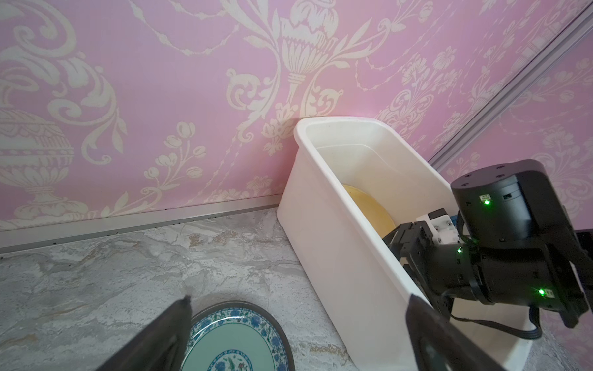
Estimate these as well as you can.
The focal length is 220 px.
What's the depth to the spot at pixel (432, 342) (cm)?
~7.7 centimetres
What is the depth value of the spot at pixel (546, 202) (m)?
~0.174 metres
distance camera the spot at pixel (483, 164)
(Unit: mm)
~633 millimetres
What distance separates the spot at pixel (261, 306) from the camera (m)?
~0.318 metres
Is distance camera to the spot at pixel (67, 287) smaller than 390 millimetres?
Yes
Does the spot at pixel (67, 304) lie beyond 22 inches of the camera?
No
